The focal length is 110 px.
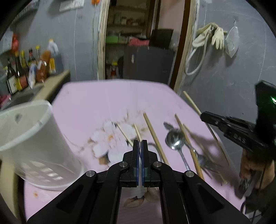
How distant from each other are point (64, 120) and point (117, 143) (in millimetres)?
160

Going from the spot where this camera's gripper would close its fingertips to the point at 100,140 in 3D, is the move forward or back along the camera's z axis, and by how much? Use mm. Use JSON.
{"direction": "forward", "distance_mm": 72}

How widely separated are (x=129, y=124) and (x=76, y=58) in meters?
0.642

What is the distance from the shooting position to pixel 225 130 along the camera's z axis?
12.1 cm

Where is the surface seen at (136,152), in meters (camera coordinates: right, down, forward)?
(-0.002, 0.033, 0.093)

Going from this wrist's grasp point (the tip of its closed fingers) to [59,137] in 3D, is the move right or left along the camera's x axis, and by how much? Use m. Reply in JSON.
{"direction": "left", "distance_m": 0.080}

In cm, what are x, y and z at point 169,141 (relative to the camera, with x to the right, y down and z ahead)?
(6.4, 5.3, 21.0)

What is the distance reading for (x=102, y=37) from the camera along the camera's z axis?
1.727ft

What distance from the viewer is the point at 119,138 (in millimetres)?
212

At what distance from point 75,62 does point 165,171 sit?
2.563ft

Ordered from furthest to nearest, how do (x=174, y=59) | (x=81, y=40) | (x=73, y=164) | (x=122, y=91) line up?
(x=174, y=59), (x=81, y=40), (x=122, y=91), (x=73, y=164)

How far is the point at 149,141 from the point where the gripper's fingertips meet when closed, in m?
0.095

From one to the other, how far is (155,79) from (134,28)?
3.916ft

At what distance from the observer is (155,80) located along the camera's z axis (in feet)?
4.173

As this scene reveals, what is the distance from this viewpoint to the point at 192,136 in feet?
0.774

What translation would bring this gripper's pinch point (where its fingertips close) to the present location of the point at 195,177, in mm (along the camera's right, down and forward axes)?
(41, 9, -72)

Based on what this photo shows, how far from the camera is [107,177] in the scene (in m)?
0.060

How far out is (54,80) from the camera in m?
0.433

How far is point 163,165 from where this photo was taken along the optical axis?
0.076 m

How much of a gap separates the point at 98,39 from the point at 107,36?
1.230 meters

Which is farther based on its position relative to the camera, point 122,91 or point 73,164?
point 122,91

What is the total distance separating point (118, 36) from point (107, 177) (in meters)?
2.017

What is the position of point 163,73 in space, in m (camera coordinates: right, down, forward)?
(0.314, -0.540, 1.243)

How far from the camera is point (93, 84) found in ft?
1.230

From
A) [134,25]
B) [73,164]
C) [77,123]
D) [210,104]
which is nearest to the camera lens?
[73,164]

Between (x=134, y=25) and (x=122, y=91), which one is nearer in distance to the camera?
(x=122, y=91)

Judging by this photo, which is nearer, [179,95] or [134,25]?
[179,95]
